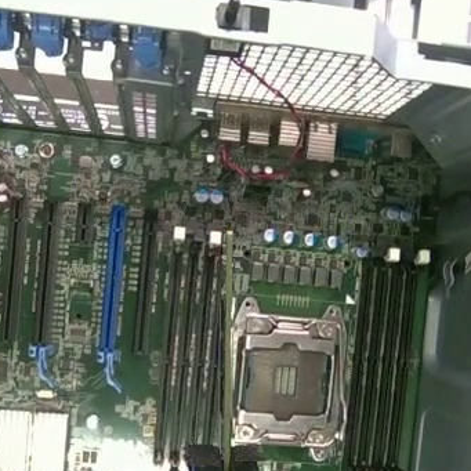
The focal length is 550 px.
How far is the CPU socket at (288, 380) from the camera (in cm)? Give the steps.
Actual size ≈ 8.4 cm
Edge pixels: (288, 316), (288, 445)
Size in pixels = 445 - 316 = 129 px
Distance = focal length * actual size / size in pixels = 550 * 8.4 / 129 = 35.8 cm
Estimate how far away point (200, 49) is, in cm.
24.4
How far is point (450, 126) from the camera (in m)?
0.276
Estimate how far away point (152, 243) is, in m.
0.341
